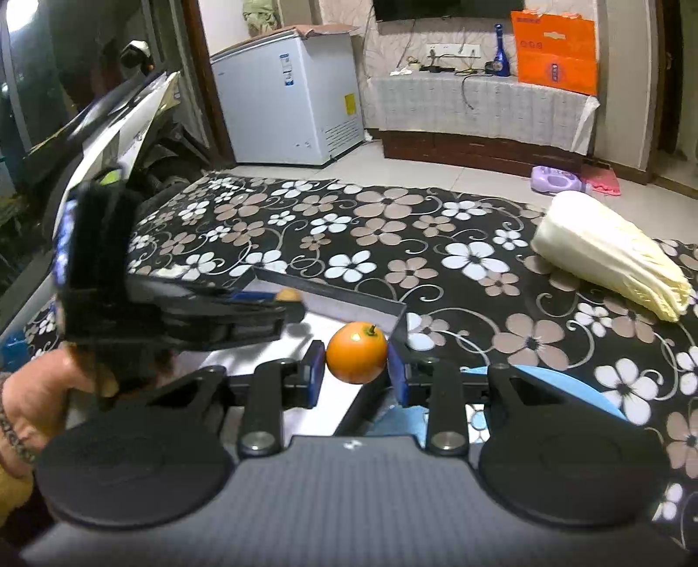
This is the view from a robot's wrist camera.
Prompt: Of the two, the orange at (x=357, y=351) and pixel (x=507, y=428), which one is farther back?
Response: the orange at (x=357, y=351)

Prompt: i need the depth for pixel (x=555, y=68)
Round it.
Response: around 107 cm

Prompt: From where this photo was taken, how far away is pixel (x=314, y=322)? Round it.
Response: around 31 cm

